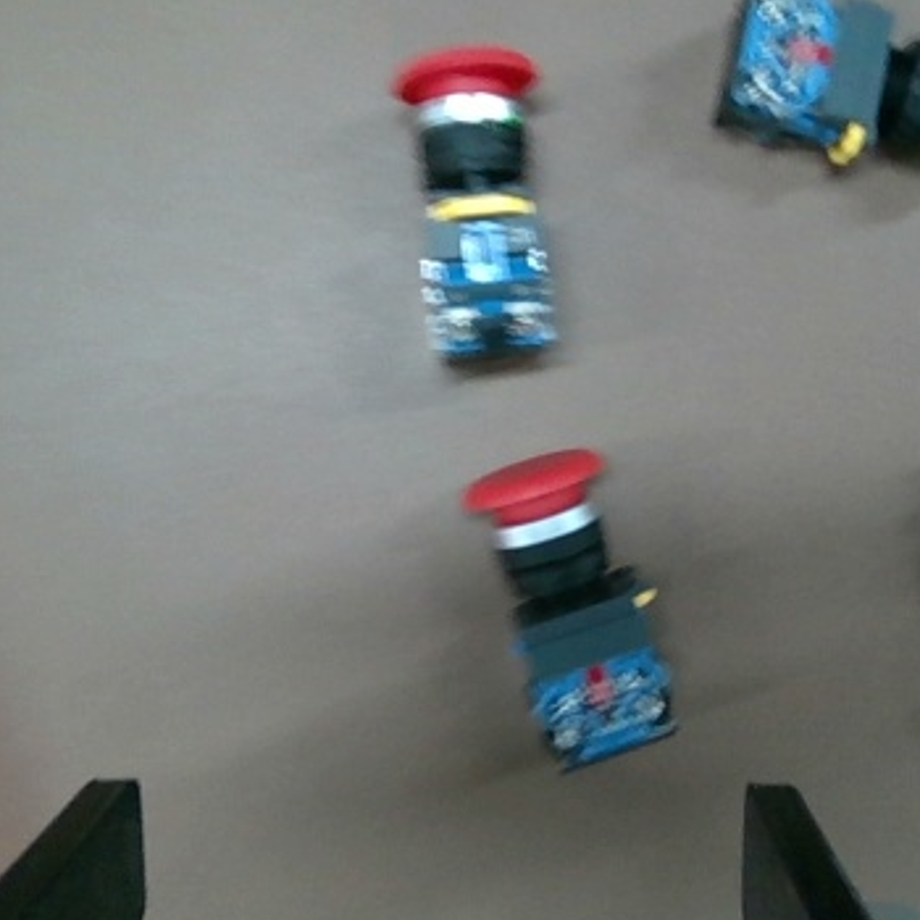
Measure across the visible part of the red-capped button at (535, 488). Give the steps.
Physical span ≈ 3.7 cm
Endpoints: (469, 511), (603, 466)
Span in the image = √((603 - 469)² + (511 - 466)²) = 141 px
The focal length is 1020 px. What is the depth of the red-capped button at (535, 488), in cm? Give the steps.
Distance = focal length · physical span / span in the image = 1020 · 3.7 / 141 = 26.8 cm
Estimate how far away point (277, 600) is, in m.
0.282
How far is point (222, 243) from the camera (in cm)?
28.2
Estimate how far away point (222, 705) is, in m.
0.281
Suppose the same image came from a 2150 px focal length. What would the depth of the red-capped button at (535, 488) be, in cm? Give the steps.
Distance = focal length · physical span / span in the image = 2150 · 3.7 / 141 = 56.4 cm
